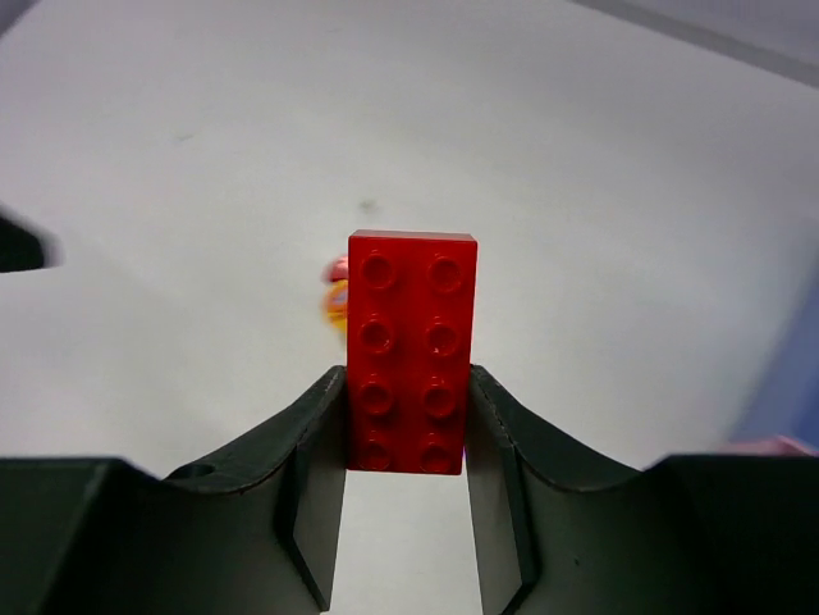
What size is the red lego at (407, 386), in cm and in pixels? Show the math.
Actual size ≈ 6.1 cm
Opposite edges: (404, 472), (413, 234)
Size in pixels = √((413 - 404)² + (472 - 234)²) = 238 px
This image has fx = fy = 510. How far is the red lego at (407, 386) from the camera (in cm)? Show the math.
Depth = focal length · actual size / size in pixels = 510 · 6.1 / 238 = 13.1 cm
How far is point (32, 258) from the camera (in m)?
0.20
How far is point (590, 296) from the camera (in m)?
0.35
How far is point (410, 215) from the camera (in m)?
0.39
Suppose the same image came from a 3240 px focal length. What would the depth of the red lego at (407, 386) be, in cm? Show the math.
Depth = focal length · actual size / size in pixels = 3240 · 6.1 / 238 = 83.0 cm
